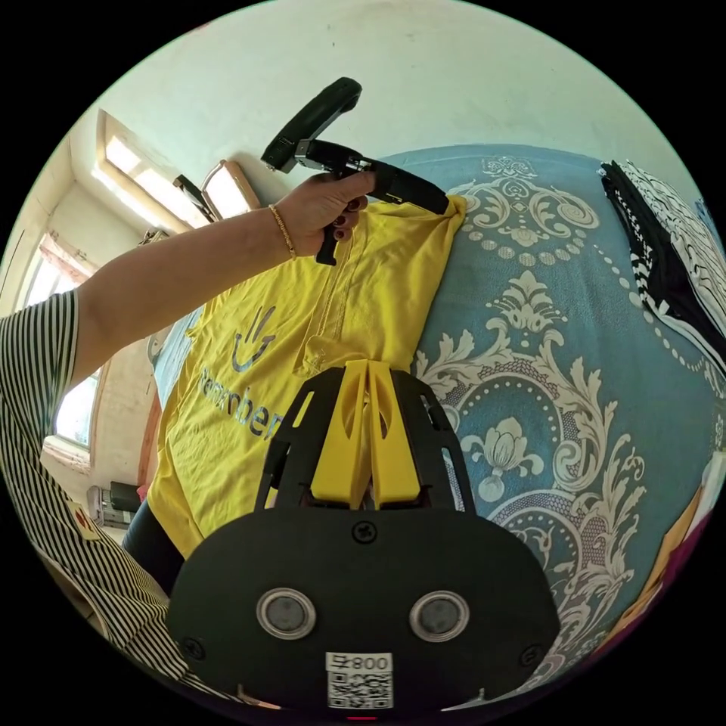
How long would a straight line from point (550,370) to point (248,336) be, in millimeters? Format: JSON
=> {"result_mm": 500}
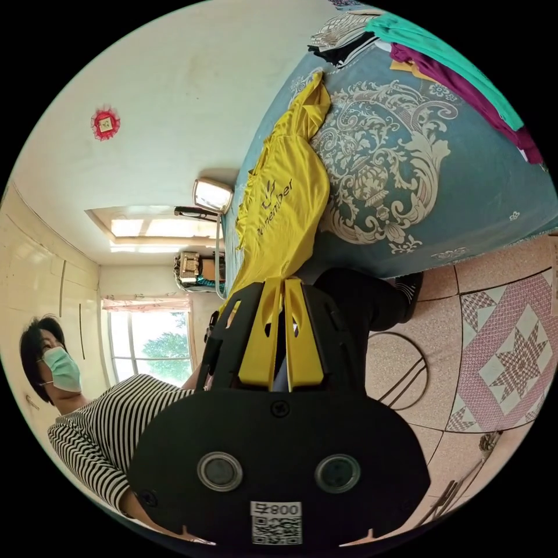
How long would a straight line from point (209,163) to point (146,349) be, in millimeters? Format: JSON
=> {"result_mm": 4541}
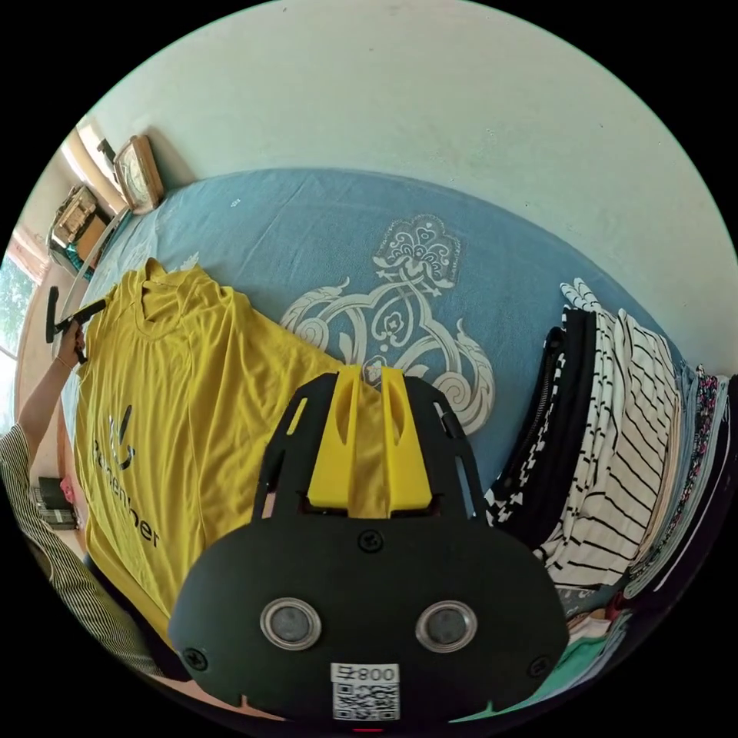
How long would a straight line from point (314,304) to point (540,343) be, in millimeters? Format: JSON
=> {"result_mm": 324}
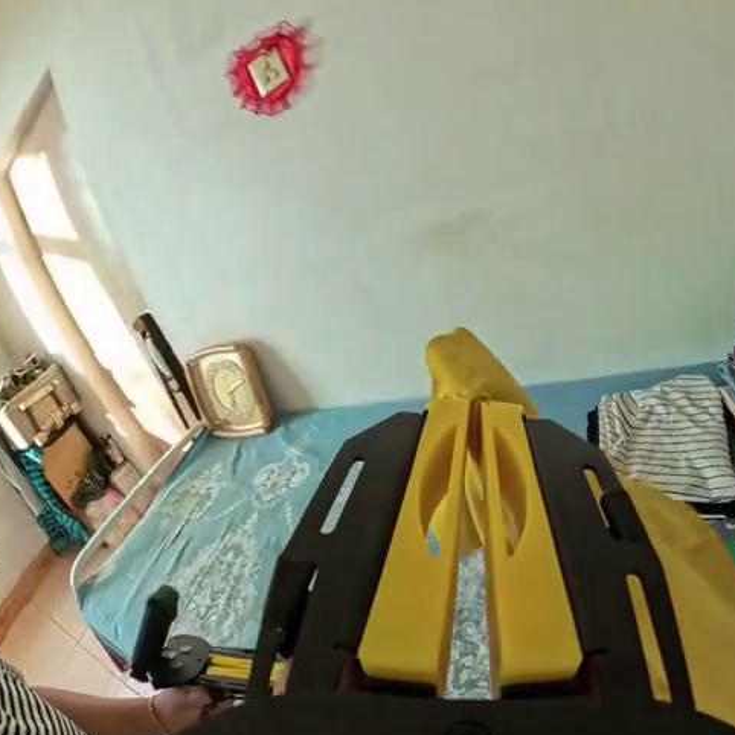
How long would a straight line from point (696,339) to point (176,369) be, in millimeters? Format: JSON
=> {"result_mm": 2369}
